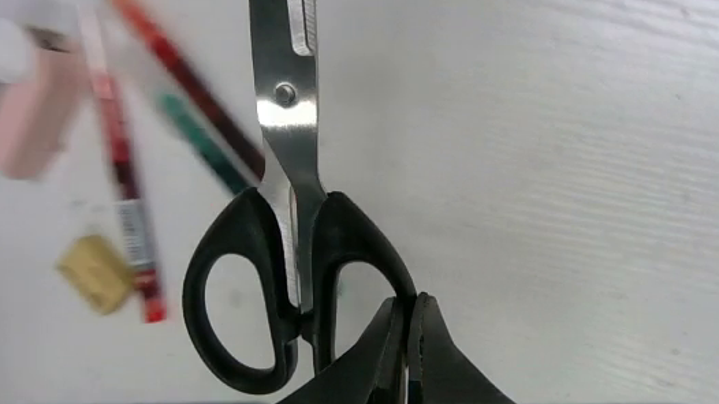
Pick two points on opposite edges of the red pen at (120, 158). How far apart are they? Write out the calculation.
True span ≈ 14.1 cm
Opposite edges: (89, 11), (155, 321)
Span in the image = √((155 - 89)² + (321 - 11)²) = 317 px
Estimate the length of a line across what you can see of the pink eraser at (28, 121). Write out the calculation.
True span ≈ 6.5 cm
Opposite edges: (10, 177), (58, 37)
Span in the image = √((58 - 10)² + (177 - 37)²) = 148 px
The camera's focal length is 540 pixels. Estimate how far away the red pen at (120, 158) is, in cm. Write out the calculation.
Distance from the camera = focal length · true span / span in the image = 540 · 14.1 / 317 = 24.0 cm
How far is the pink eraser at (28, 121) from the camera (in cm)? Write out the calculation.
Distance from the camera = focal length · true span / span in the image = 540 · 6.5 / 148 = 23.7 cm
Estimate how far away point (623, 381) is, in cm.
22.1
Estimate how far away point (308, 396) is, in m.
0.081
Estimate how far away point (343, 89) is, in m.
0.219
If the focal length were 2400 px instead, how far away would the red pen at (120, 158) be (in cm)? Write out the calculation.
Distance from the camera = focal length · true span / span in the image = 2400 · 14.1 / 317 = 106.8 cm
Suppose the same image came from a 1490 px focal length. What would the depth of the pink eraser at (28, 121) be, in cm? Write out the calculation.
Distance from the camera = focal length · true span / span in the image = 1490 · 6.5 / 148 = 65.4 cm
